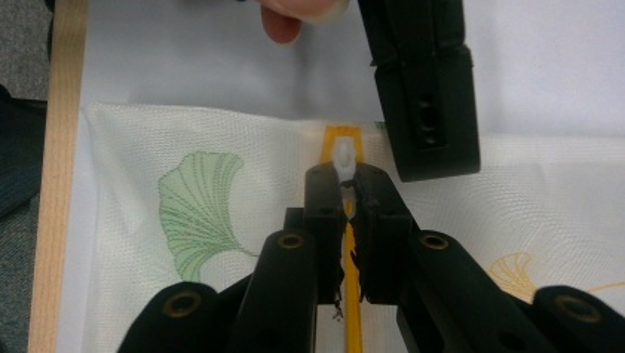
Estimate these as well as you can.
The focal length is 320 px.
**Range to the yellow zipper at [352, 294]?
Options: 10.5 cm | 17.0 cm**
10.5 cm

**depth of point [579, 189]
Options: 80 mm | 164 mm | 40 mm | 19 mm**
164 mm

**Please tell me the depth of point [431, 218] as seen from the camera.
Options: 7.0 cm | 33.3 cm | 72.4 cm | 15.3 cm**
15.3 cm

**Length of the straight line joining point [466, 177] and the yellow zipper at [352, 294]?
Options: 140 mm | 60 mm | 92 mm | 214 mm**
92 mm

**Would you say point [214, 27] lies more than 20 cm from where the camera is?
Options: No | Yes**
No

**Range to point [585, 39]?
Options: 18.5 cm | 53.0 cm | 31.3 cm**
18.5 cm

